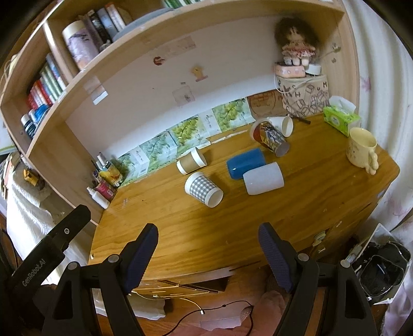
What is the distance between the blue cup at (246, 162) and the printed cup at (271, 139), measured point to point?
10.7 cm
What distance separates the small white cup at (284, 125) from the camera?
45.0 cm
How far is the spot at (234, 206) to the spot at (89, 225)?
64.4 cm
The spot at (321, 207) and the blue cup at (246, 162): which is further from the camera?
the blue cup at (246, 162)
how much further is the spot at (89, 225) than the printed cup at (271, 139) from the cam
14.7 cm
